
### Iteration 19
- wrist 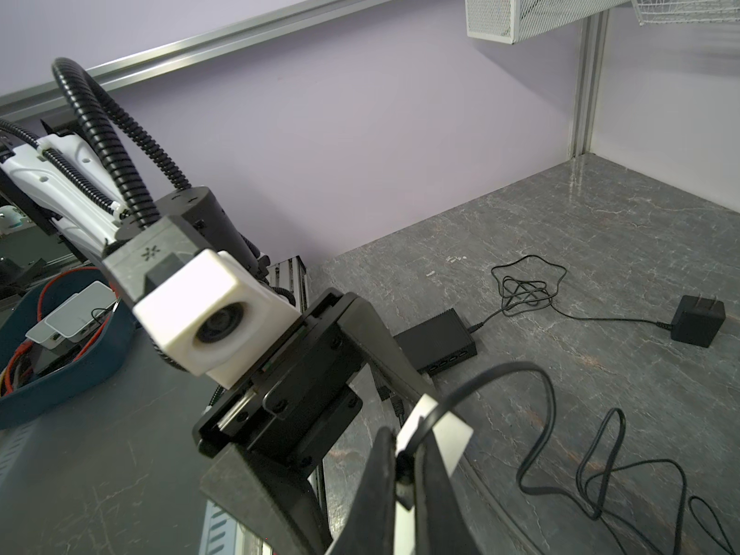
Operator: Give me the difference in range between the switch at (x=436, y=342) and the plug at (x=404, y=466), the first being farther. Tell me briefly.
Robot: Depth difference is 34.0 centimetres.
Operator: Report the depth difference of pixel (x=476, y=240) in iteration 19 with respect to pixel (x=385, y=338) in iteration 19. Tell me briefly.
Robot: Approximately 41.9 centimetres.

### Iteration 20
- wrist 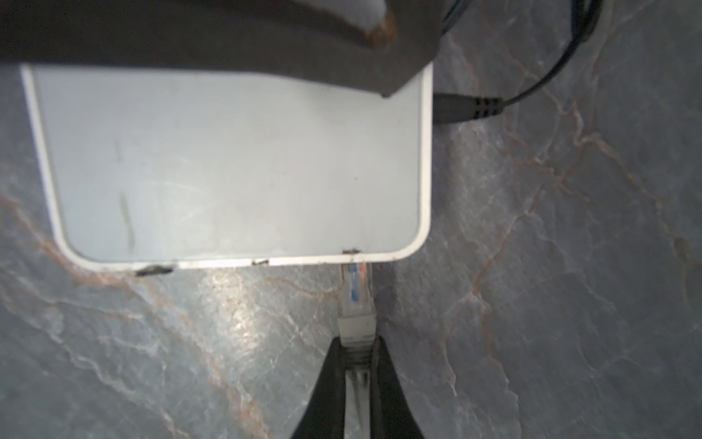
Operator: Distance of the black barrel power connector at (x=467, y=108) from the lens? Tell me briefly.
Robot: 7.6 centimetres from the camera.

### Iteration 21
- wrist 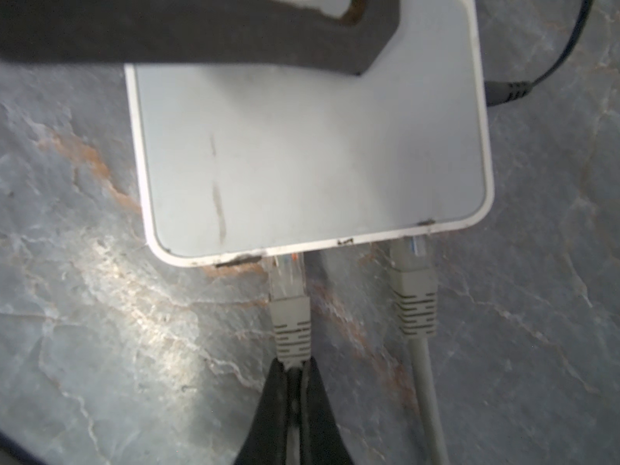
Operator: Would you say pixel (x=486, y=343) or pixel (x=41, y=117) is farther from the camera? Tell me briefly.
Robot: Farther: pixel (x=486, y=343)
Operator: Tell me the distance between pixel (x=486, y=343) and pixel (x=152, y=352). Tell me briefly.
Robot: Looks like 12.8 centimetres.
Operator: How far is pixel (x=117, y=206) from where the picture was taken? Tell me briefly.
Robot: Depth: 8.8 centimetres.
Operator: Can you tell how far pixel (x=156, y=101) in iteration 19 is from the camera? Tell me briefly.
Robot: 51.9 centimetres or so.
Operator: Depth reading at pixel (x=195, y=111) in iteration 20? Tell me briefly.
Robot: Depth: 6.4 centimetres.
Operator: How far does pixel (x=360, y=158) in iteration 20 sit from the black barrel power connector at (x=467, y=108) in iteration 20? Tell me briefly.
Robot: The distance is about 3.8 centimetres.
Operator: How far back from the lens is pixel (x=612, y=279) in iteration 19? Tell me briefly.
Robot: Pixel (x=612, y=279) in iteration 19 sits about 42.5 centimetres away.
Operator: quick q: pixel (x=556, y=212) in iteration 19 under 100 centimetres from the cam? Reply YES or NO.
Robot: YES
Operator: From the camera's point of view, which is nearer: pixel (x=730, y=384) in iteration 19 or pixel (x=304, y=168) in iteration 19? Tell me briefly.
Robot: Looks like pixel (x=730, y=384) in iteration 19.
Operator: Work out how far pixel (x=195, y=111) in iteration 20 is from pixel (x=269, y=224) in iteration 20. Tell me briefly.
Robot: About 3.3 centimetres.
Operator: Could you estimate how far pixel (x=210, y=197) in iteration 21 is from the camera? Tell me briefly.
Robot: Roughly 7.3 centimetres.
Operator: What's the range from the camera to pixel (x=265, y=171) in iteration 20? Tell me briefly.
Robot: Roughly 6.6 centimetres.
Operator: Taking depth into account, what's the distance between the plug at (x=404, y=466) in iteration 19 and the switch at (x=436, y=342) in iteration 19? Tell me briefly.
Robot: Roughly 35.2 centimetres in a straight line.
